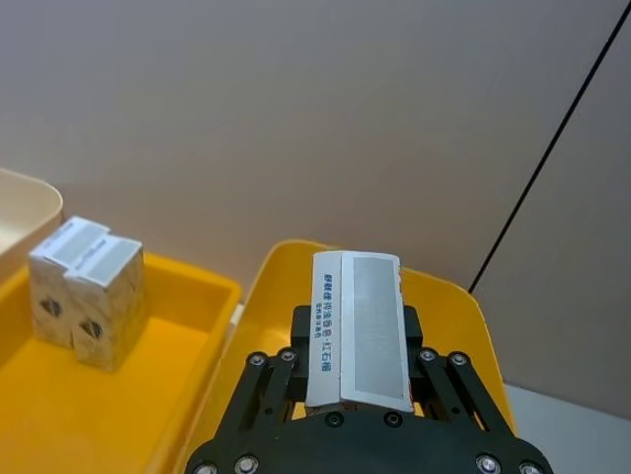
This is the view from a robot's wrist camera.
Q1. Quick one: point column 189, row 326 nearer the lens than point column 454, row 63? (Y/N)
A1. N

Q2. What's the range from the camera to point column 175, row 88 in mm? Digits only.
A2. 382

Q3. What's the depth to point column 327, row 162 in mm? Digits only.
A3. 391

